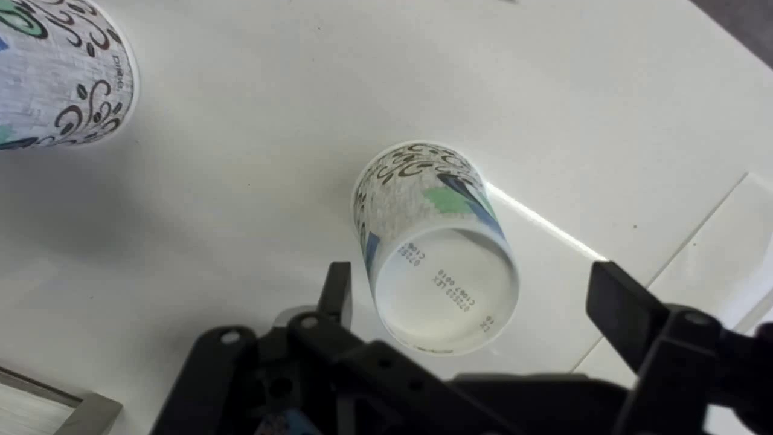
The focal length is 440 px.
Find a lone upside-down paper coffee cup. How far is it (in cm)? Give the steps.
Position in the image: (440, 266)
Edge pixels: (367, 272), (499, 224)
Apparent size = sqrt((499 - 367)^2 + (272 - 224)^2) = 140 px
Actual size ≈ 5.9 cm
Distance from the camera = focal length * actual size / apparent size = 440 * 5.9 / 140 = 18.5 cm
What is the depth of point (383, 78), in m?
0.259
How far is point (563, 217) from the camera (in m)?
0.291
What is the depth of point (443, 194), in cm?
19.6
